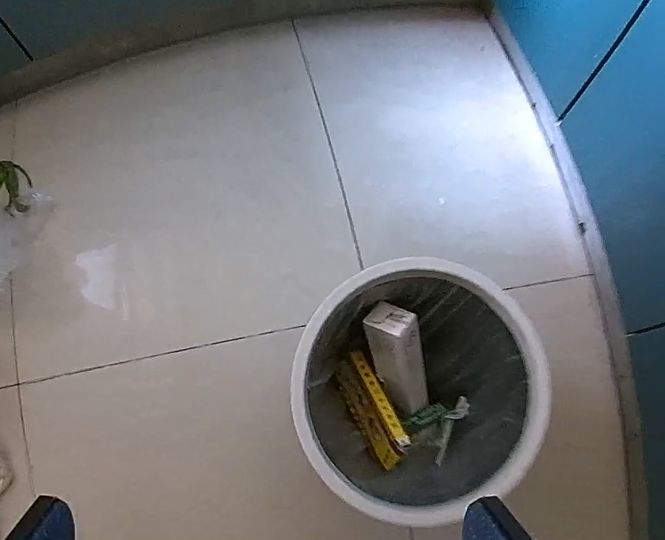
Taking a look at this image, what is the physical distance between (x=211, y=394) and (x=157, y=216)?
11.38 inches

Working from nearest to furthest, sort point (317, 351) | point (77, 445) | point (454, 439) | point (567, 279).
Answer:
point (317, 351), point (454, 439), point (77, 445), point (567, 279)

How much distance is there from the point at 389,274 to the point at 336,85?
46.7cm

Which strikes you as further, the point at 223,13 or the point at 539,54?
the point at 223,13

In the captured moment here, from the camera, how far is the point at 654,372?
1.709 ft

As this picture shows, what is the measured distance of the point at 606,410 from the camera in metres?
0.648

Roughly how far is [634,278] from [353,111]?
0.495m

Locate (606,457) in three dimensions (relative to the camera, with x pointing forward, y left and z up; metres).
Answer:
(0.628, -0.442, -0.265)

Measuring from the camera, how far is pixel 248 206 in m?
0.719

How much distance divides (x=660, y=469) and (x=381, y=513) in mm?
428

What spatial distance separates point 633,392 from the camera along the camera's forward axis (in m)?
0.570

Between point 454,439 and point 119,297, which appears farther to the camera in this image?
point 119,297

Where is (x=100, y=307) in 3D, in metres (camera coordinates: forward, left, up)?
(0.670, 0.348, -0.049)

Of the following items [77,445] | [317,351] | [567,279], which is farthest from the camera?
[567,279]

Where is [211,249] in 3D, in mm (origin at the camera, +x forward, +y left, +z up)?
(698, 176, 32)

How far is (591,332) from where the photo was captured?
681 millimetres

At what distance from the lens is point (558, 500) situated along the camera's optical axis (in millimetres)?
608

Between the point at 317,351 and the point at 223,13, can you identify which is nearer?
the point at 317,351

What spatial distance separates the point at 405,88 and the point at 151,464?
0.725 metres

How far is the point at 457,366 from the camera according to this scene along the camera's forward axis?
52.0 cm

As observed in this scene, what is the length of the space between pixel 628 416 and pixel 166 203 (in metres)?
0.775

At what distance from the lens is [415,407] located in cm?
54.1

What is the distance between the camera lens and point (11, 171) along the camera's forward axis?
73.7cm
